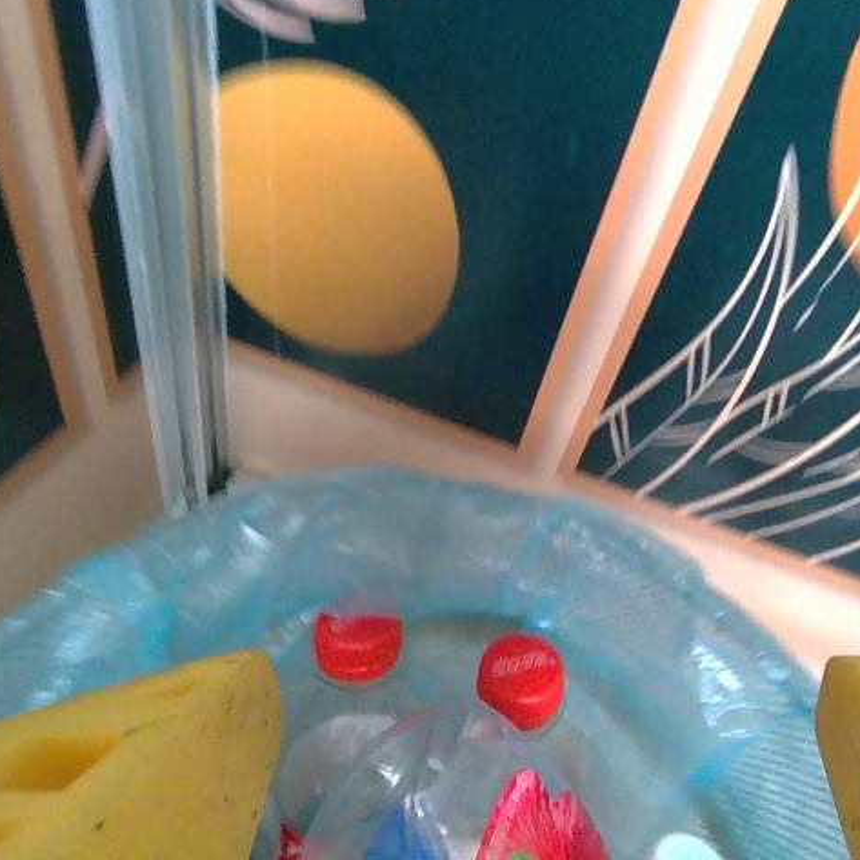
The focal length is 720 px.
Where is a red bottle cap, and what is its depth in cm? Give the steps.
Position in the image: (519, 673)
Opposite edges: (487, 649), (560, 706)
Size in pixels = sqrt((560 - 487)**2 + (706 - 649)**2) = 93 px
Physical size ~ 3.1 cm
Distance = focal length * physical size / size in pixels = 720 * 3.1 / 93 = 24.0 cm
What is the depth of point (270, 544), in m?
0.21
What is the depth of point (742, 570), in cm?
52.0
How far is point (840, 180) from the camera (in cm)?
33.5
